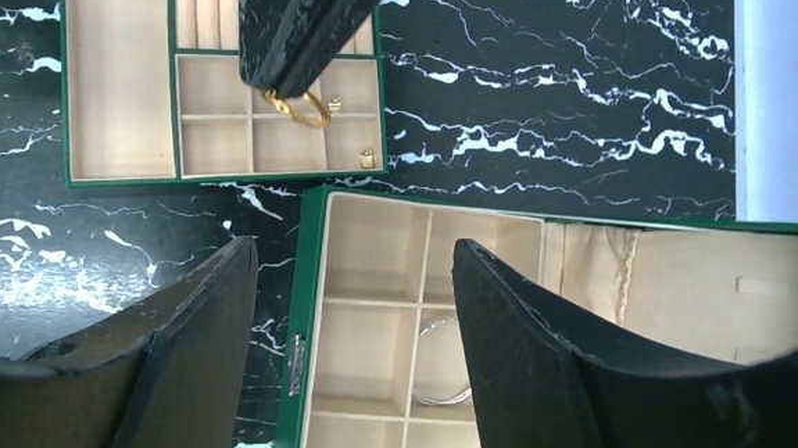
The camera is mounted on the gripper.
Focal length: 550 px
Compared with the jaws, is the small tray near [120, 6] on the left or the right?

Left

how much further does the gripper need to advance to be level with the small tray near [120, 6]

24.3 centimeters

